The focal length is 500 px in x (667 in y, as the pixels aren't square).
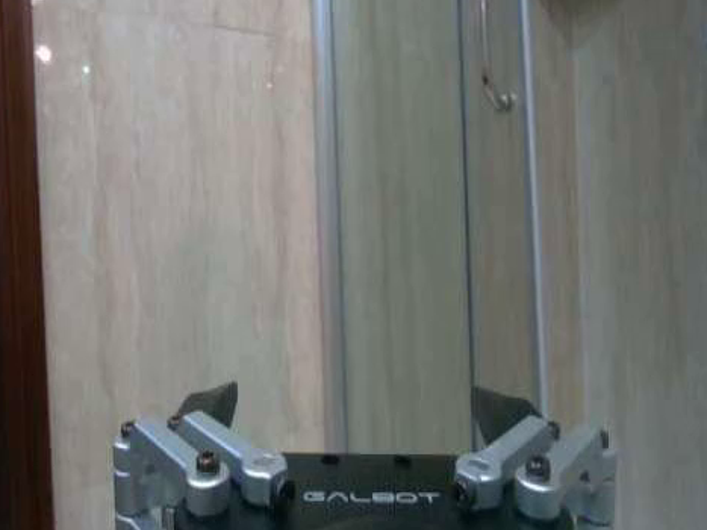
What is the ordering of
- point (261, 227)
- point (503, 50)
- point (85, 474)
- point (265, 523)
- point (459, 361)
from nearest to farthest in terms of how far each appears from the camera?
1. point (265, 523)
2. point (503, 50)
3. point (459, 361)
4. point (85, 474)
5. point (261, 227)

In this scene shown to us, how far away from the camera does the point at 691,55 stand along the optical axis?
1191 mm

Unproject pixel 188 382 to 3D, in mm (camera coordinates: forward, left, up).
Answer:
(877, 297, -157)

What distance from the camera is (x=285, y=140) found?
0.964 meters

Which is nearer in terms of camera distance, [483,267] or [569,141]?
[483,267]

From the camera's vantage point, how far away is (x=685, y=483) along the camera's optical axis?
125.3cm

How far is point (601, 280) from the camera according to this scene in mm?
1411

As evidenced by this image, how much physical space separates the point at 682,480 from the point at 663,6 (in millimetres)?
872

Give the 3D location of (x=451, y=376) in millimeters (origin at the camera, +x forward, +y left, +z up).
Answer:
(742, -142, -122)

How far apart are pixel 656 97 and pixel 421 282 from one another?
2.859 feet

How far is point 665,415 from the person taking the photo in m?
1.284

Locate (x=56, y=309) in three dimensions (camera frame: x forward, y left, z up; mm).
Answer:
(766, 475, -53)

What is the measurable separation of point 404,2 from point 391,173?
0.211 m

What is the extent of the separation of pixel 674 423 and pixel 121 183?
1325mm

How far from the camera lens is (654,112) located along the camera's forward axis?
126.9 cm

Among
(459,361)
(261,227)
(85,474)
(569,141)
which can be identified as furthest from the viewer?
(569,141)

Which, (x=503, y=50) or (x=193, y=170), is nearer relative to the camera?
(x=503, y=50)

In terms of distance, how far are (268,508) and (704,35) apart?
4.367 feet

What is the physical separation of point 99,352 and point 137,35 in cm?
40.7

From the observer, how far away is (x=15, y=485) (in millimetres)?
739

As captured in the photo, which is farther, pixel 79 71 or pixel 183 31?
pixel 183 31

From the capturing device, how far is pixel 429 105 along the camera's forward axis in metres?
0.756

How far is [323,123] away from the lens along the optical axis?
99.0 centimetres
